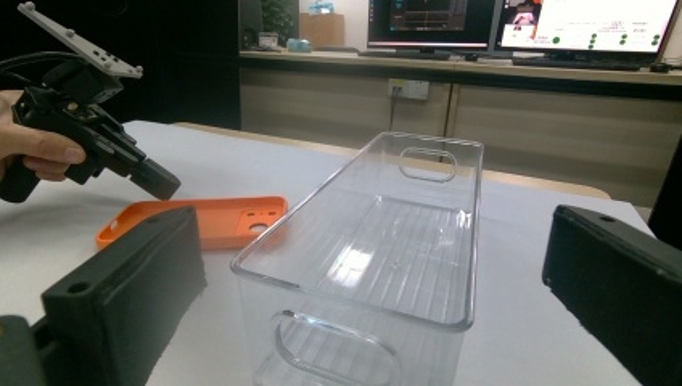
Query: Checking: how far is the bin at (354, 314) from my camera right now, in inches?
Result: 5.0 in
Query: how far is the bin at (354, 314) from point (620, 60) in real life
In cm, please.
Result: 179.4 cm
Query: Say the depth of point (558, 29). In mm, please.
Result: 1454 mm
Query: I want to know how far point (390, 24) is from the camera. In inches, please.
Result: 69.5 in
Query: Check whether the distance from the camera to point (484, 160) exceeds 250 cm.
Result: no
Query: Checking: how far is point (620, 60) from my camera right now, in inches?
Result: 55.0 in
